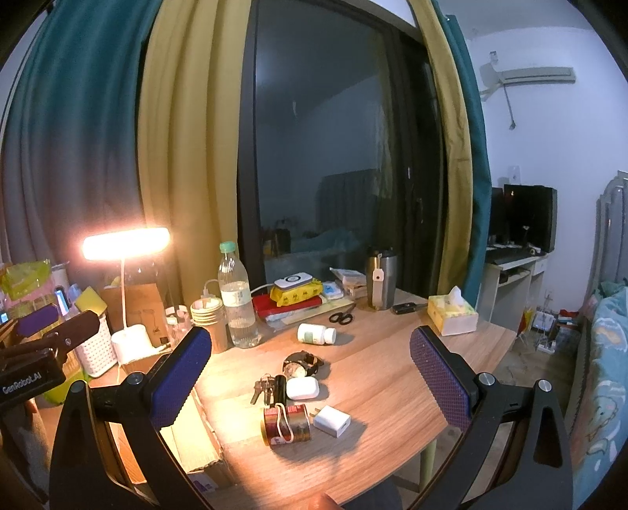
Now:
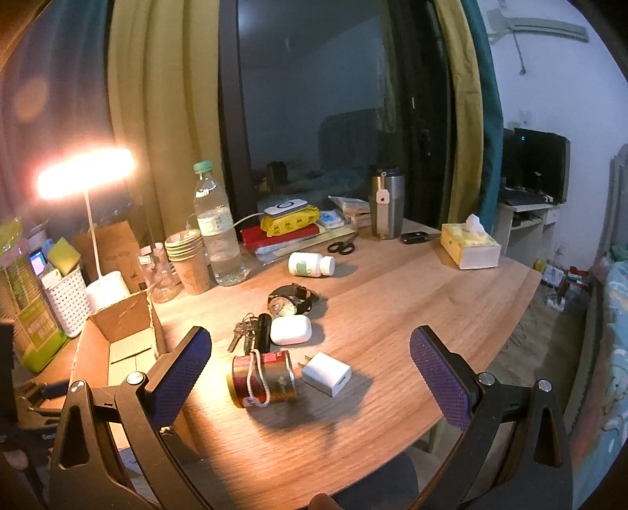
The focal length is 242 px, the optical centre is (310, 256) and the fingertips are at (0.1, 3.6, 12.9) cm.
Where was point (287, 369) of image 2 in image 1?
[305, 417]
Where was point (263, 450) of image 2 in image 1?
[285, 475]
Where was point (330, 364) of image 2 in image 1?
[335, 414]
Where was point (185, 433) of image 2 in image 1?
[224, 465]
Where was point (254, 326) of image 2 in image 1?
[271, 385]
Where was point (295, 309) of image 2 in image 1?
[305, 372]
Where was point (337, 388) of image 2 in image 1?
[340, 431]
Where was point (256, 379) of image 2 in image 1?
[282, 425]
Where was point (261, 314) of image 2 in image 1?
[277, 375]
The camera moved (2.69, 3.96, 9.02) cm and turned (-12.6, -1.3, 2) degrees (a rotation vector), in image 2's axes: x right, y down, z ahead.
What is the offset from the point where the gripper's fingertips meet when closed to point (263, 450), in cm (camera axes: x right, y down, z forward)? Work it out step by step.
In image 1: (285, 475)
Lens distortion: too large to triangulate
Depth ~ 16.8 cm
Right of the camera ~ -4.3 cm
Down from the camera ~ 18.0 cm
From the fingertips = (right, down, depth) - fingertips = (-4.3, 18.0, 16.8) - (0.1, 3.6, 12.9) = (-4.4, 14.4, 3.9) cm
Between the fingers? no
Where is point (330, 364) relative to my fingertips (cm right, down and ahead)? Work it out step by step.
In image 1: (335, 414)
Lens distortion: too large to triangulate
Depth ~ 23.2 cm
Right of the camera ~ 2.0 cm
Down from the camera ~ 11.1 cm
From the fingertips = (right, down, depth) - fingertips = (2.0, 11.1, 23.2) - (0.1, 3.6, 12.9) = (1.9, 7.5, 10.3) cm
Between the fingers? no
